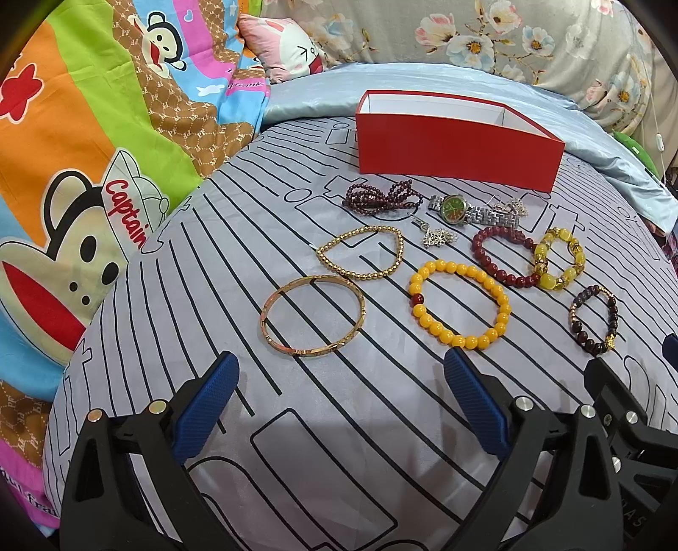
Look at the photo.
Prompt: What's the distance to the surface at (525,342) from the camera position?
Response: 11.9 cm

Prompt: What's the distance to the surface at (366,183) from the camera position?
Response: 24.0 cm

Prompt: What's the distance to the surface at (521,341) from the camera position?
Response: 12.1 cm

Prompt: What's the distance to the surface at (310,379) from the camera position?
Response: 12.3 cm

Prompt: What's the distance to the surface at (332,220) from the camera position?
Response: 20.5 cm

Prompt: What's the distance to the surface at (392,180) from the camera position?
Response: 24.0 cm

